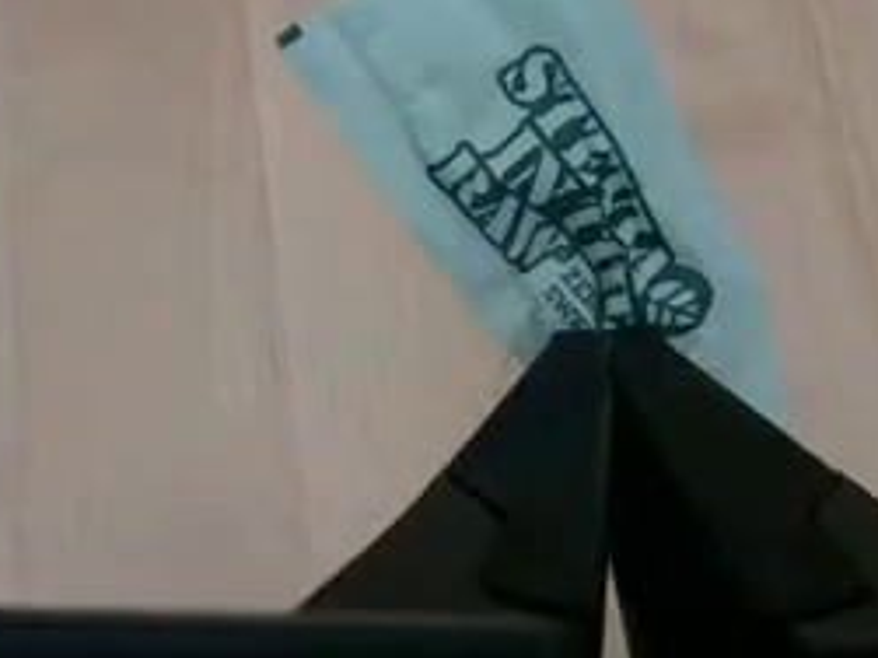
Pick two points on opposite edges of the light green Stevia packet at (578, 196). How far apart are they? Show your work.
Physical size ≈ 2.6 cm
Edges: (447, 270), (688, 135)
Apparent size = √((688 − 447)² + (270 − 135)²) = 276 px
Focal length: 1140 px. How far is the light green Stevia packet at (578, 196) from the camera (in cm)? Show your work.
Distance = focal length × physical size ÷ apparent size = 1140 × 2.6 ÷ 276 = 10.7 cm
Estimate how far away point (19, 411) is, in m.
0.186
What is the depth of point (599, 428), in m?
0.082
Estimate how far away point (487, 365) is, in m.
0.182
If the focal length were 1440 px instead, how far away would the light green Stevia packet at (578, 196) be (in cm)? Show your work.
Distance = focal length × physical size ÷ apparent size = 1440 × 2.6 ÷ 276 = 13.6 cm
